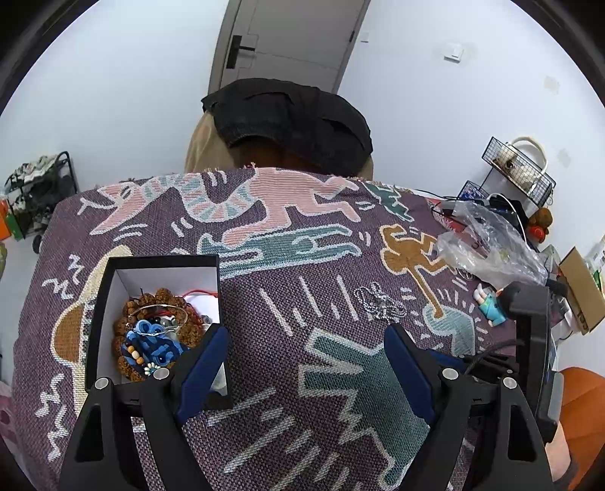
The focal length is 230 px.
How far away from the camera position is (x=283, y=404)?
0.171 m

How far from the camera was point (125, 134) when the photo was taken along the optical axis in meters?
0.991

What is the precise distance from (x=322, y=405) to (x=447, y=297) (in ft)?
0.865

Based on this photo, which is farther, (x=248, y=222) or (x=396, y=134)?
(x=396, y=134)

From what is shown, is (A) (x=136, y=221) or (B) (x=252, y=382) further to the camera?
(A) (x=136, y=221)

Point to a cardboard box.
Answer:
[582,287]

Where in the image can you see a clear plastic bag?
(488, 246)

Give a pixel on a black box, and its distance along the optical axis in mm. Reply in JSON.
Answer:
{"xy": [114, 272], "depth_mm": 153}

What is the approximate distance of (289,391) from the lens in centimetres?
18.0

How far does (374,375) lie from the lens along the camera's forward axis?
208mm

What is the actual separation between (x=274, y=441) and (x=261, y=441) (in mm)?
10

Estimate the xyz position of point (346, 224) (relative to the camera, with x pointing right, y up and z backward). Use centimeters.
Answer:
(6.9, 6.1, -36.9)

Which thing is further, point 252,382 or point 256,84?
point 256,84

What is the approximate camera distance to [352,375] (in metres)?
0.204

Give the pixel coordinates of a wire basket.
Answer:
[518,170]

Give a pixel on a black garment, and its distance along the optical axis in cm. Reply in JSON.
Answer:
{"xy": [291, 121], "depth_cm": 52.0}

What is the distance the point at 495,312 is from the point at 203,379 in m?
0.428

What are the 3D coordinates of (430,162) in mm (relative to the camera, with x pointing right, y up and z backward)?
(584, 464, -893)

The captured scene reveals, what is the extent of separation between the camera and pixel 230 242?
27.9cm

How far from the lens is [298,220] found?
0.345m

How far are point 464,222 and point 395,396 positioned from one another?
1.249 feet

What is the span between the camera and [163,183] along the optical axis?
0.978 ft
